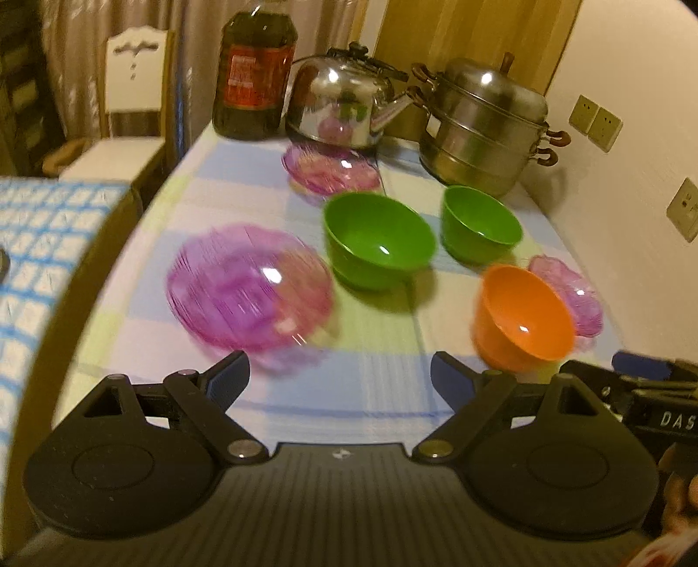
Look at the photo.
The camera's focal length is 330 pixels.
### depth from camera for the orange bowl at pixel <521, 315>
41.0 centimeters

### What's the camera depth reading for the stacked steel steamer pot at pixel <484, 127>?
56.5 centimeters

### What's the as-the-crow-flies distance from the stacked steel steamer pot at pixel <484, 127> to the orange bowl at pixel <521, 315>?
39.3 centimeters

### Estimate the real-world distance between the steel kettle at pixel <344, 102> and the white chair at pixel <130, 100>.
120.3 centimeters

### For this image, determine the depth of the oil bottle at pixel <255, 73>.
52.9 centimeters

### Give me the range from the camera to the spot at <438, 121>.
62.4 centimeters

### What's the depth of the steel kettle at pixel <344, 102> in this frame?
59.4 centimeters

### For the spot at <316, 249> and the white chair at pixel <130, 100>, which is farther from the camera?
The white chair at pixel <130, 100>

